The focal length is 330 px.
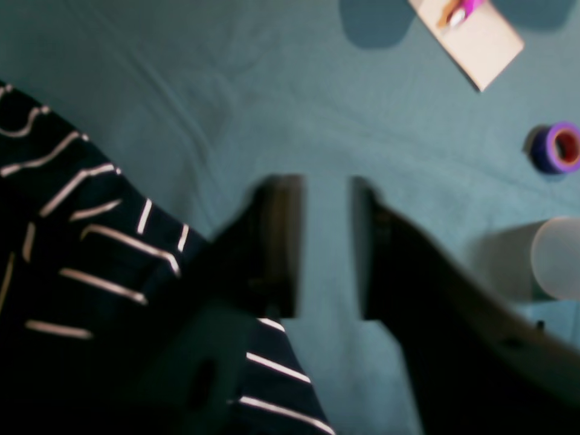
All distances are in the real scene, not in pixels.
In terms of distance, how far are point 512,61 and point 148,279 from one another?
384 mm

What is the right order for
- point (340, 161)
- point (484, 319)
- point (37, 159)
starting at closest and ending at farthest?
1. point (484, 319)
2. point (37, 159)
3. point (340, 161)

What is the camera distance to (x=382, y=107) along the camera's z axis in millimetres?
281

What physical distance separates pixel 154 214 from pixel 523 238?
0.33 meters

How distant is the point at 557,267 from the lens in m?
0.28

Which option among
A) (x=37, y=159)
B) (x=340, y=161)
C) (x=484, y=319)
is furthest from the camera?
(x=340, y=161)

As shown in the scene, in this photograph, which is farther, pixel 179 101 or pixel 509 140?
pixel 509 140

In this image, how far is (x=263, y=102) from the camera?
26.1 cm

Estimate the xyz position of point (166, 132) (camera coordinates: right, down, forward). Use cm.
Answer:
(-8.7, -6.0, 24.5)

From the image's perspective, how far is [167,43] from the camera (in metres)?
0.25

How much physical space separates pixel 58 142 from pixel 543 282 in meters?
0.41

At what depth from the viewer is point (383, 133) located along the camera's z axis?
279 mm

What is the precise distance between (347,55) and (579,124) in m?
0.27

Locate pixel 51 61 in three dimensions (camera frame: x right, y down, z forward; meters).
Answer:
(-0.158, -0.104, 0.236)

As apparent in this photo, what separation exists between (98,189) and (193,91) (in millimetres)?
94

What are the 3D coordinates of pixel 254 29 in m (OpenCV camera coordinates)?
(-0.027, -0.148, 0.264)

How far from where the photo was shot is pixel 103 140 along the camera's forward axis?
0.24 metres

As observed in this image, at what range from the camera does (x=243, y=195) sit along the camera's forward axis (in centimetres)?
25.2

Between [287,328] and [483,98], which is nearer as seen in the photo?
[287,328]

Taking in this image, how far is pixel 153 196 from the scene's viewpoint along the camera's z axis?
23.9 cm

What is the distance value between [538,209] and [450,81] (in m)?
0.15

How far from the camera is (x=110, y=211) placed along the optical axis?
227 millimetres

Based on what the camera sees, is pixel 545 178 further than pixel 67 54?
Yes
